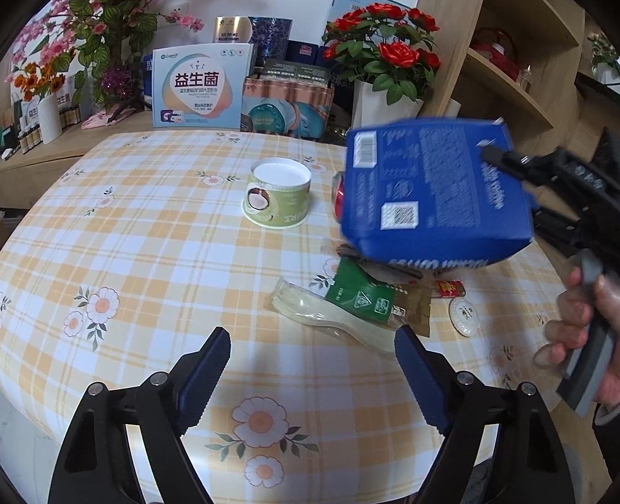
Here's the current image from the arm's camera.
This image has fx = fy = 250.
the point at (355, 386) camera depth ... 172 millimetres.
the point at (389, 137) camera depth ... 196 millimetres.
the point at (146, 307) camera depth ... 177 millimetres.
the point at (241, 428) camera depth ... 133 millimetres.
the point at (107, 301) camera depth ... 168 millimetres.
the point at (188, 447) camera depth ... 113 millimetres.
